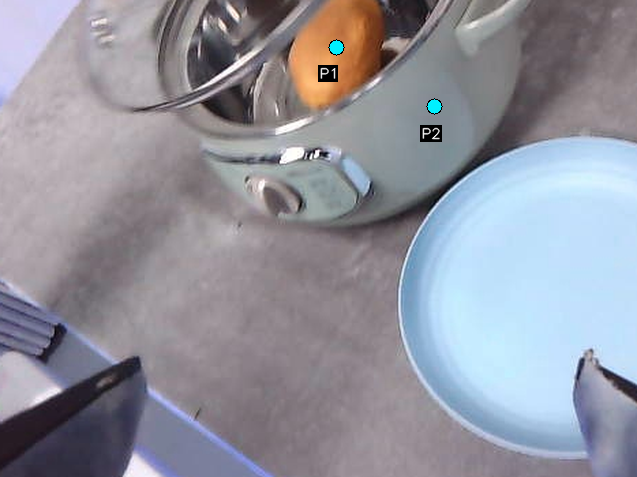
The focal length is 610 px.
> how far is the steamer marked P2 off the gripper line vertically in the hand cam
You need 0.8 inches up.
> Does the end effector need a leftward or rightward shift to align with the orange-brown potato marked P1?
Confirmed: left.
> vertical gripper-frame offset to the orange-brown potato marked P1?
Go 2.1 inches up.
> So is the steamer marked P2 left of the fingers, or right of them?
Should be right.
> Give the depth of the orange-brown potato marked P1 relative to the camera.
16.8 inches, roughly.
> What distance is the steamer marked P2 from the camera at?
Estimated at 14.7 inches.
